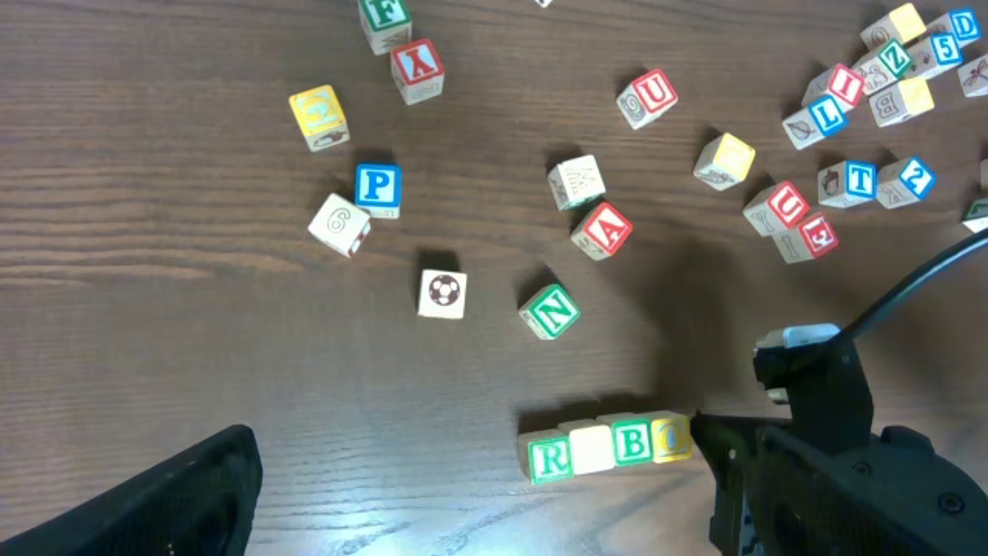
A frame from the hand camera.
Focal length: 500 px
Side to side, the width of the red-lettered cube at [602, 232] is about 3.7cm.
Width-wise, the pale block at [443, 284] comes in at 3.0cm.
The camera sees the red-lettered cube at [602, 232] at a depth of 36.7cm.
